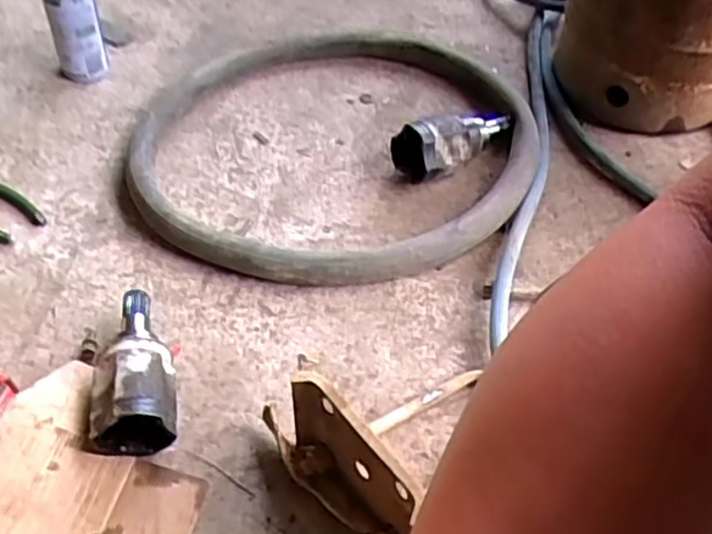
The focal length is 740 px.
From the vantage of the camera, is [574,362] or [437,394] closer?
[574,362]

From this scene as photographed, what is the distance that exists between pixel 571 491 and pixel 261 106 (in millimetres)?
830

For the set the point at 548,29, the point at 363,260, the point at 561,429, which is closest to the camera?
the point at 561,429

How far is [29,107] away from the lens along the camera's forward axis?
3.151 feet

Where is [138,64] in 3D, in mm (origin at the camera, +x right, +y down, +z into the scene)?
(-304, -283, 1030)

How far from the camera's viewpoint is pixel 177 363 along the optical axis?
28.51 inches

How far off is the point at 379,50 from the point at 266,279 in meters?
0.417

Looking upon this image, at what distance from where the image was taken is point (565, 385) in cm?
22.6

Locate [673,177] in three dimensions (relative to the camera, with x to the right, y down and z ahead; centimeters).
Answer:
(38.9, -11.0, 90.3)

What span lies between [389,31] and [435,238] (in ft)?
1.305

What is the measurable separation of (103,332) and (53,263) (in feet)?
0.380

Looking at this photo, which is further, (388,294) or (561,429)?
(388,294)

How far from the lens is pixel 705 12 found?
2.610 ft

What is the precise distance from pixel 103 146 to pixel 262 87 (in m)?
0.224

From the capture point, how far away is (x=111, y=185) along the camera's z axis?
877 millimetres

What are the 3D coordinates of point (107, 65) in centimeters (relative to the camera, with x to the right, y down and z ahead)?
(-34.0, -27.6, 101.1)

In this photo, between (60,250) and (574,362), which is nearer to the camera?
(574,362)

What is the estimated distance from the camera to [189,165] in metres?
0.910

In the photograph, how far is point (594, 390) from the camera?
22.2cm

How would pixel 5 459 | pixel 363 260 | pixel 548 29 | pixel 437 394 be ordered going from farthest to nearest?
pixel 548 29 > pixel 363 260 > pixel 437 394 > pixel 5 459

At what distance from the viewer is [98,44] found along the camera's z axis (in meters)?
0.965

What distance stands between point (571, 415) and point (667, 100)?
30.30 inches

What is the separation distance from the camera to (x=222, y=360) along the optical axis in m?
0.730
